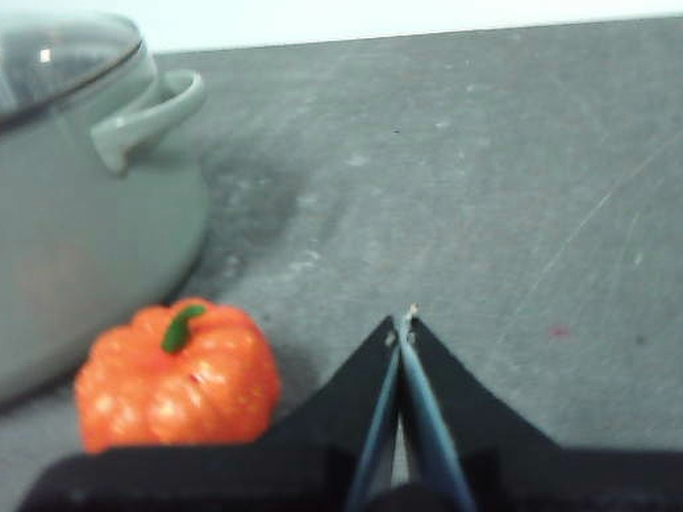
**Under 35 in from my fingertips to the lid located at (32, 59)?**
yes

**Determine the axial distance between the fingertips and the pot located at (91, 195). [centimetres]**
About 15.1 cm, forward only.

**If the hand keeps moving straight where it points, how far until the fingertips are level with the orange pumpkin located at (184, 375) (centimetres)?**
Still 8.0 cm.

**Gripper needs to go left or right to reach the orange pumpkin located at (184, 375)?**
The answer is left.

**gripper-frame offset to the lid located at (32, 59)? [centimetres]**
The hand-frame displacement from the fingertips to the lid located at (32, 59) is 24.4 cm to the left, 2.6 cm up and 29.1 cm forward.

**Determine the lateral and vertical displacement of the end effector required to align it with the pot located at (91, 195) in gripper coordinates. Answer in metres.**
Aligning the claw with the pot located at (91, 195) in the gripper's frame takes 0.146 m to the left and 0.020 m down.

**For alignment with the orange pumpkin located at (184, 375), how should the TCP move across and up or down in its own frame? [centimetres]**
Go 8.5 cm to the left and 7.0 cm down.

